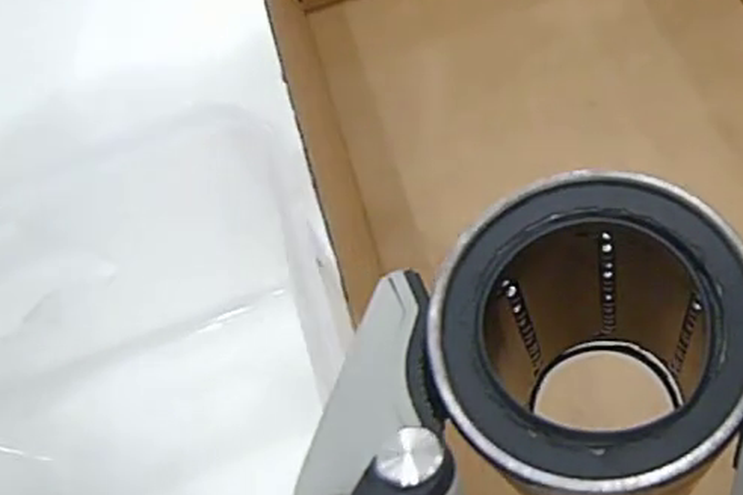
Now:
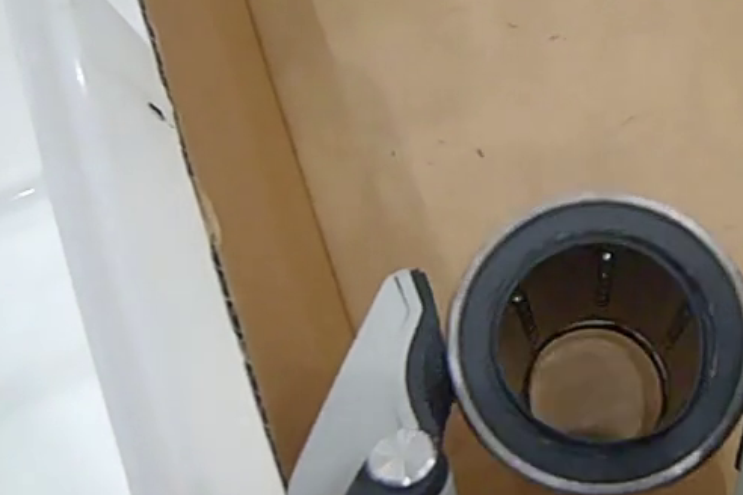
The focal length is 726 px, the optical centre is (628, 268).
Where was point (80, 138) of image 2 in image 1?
[304, 270]
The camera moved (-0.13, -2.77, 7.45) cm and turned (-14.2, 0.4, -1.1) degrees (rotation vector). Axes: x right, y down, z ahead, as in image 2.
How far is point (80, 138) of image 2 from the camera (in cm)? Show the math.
Same point in image 1: (304, 270)
Lens distortion: too large to triangulate
Depth by eye: about 11.1 cm
